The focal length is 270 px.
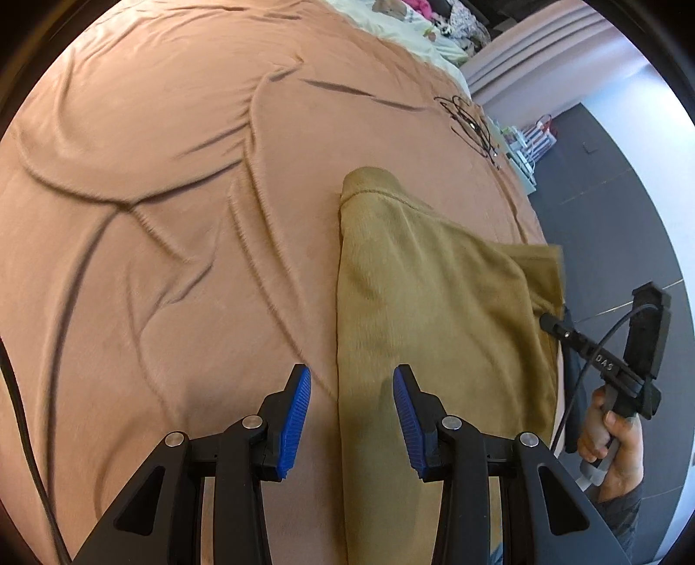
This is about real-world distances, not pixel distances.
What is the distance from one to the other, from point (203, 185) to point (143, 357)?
111 millimetres

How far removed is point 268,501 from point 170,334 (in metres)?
0.101

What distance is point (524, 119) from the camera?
1.115 meters

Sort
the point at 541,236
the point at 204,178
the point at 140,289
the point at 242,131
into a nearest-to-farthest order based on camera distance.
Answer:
the point at 140,289 < the point at 204,178 < the point at 242,131 < the point at 541,236

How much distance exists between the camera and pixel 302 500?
4.64 inches

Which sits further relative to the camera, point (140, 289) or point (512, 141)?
point (512, 141)

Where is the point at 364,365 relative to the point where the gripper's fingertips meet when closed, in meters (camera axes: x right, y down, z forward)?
(0.009, 0.002, 0.013)

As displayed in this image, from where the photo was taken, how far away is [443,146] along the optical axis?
16.01 inches

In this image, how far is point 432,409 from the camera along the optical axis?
83 millimetres

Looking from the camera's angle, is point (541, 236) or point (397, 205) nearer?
point (397, 205)

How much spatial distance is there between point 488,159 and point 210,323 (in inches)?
29.36

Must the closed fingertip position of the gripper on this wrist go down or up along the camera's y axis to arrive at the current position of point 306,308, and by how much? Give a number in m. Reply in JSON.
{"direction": "up", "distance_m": 0.029}

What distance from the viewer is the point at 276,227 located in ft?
0.538

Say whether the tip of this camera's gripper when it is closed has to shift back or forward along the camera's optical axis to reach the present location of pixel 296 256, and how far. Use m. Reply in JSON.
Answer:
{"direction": "forward", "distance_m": 0.036}

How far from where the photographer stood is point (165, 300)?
0.114m

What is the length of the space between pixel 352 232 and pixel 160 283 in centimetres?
11.8

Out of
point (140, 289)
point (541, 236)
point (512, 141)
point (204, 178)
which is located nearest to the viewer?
point (140, 289)

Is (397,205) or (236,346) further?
(397,205)

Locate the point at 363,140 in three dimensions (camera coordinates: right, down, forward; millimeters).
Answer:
(16, -178, 262)

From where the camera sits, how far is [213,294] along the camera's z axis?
0.130 metres

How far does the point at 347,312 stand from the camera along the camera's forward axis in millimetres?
157

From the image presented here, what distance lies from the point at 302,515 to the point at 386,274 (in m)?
0.154

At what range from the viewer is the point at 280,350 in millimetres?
143

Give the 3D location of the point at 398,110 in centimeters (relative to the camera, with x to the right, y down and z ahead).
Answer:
(8.1, -31.4, 35.7)

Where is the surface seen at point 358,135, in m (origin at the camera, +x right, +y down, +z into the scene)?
(0.010, -0.184, 0.260)

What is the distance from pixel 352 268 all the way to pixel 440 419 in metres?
0.105

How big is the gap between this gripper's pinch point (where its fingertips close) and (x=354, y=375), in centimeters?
1.4
